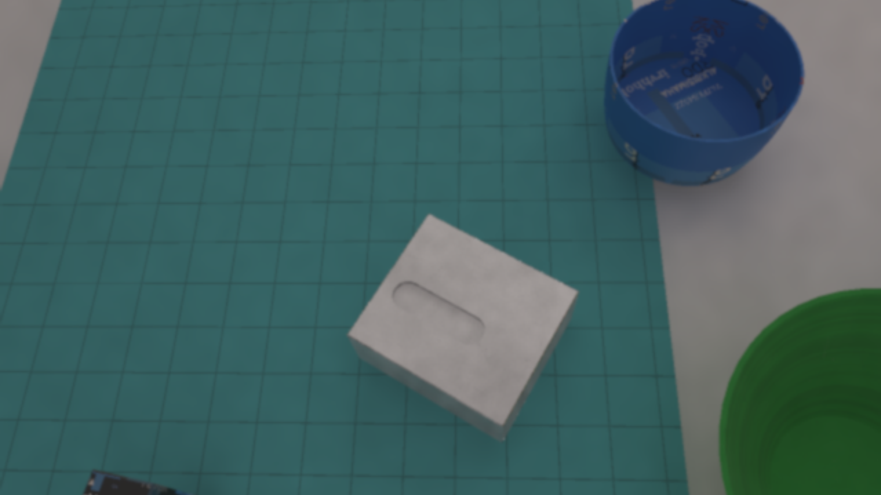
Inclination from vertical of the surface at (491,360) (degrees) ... 90
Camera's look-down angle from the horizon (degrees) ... 65
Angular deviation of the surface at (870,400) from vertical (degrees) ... 33
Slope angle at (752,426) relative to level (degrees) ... 59
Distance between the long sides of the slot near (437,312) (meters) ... 0.013
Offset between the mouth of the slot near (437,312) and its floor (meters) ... 0.003
